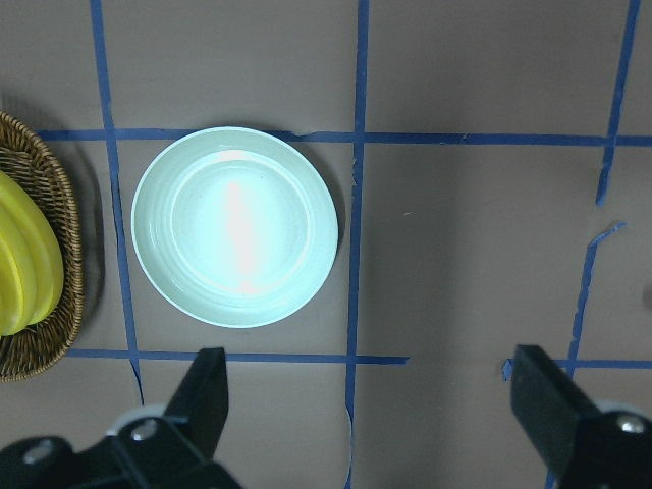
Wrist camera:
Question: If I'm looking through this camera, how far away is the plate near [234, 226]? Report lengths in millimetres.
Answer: About 472 mm

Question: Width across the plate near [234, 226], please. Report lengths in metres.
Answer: About 0.198 m

